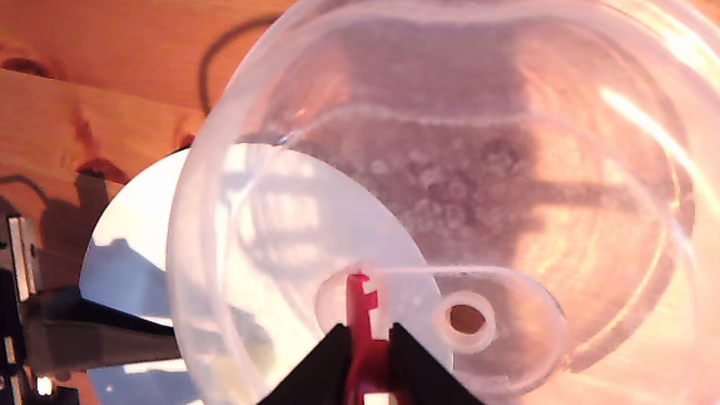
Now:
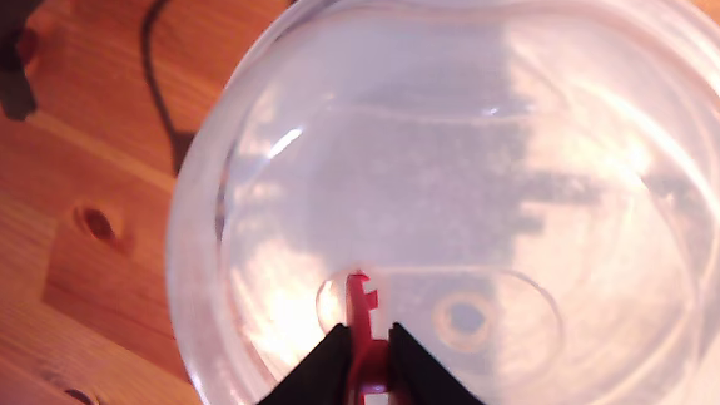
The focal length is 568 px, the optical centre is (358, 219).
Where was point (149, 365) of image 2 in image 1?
out of view
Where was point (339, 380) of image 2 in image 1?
on the gripper
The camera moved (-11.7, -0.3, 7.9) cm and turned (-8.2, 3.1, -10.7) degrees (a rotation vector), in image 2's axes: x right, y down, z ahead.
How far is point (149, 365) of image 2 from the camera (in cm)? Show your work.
Same point in image 1: out of view, so can't triangulate
Depth ≈ 28.2 cm
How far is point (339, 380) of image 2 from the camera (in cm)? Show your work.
Same point in image 1: it moves with the camera, so can't triangulate
Depth ≈ 10.5 cm
